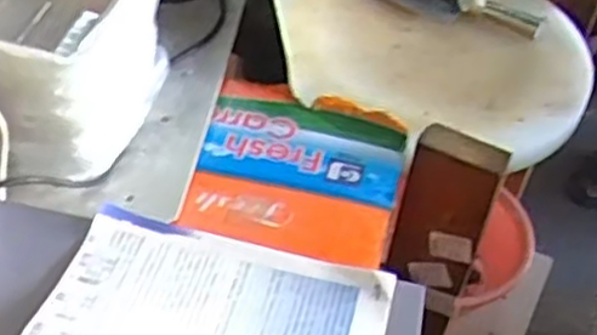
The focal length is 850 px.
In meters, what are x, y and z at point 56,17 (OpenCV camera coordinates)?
(-0.281, -0.174, 0.988)

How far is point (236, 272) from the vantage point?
811 millimetres

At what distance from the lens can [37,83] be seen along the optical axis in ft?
2.58

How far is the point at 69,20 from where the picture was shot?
98.9 centimetres

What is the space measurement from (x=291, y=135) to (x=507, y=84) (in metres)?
0.38

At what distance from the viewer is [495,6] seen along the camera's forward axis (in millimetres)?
1366

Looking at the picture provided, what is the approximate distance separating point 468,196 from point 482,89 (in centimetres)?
25.4

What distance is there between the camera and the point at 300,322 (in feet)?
2.56

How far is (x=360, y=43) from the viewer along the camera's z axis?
4.024 ft

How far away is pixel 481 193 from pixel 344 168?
170mm

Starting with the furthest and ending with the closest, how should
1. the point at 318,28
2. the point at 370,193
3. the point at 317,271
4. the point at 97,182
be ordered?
the point at 318,28
the point at 370,193
the point at 97,182
the point at 317,271

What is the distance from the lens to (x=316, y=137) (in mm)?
1008

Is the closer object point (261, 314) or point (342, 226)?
point (261, 314)

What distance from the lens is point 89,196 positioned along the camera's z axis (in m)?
0.89

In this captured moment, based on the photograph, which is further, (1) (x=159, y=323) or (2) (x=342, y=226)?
(2) (x=342, y=226)

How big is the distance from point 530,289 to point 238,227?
2.866 feet

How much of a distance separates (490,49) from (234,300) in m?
0.67

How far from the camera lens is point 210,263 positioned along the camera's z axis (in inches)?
32.12

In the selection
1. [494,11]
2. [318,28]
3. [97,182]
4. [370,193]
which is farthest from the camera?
[494,11]

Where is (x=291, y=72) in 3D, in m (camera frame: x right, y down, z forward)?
(-0.009, -0.128, 1.148)

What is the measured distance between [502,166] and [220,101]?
347mm

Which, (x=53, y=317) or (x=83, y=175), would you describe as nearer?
(x=53, y=317)

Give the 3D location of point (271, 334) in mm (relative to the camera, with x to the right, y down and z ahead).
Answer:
(-24, 149, 763)
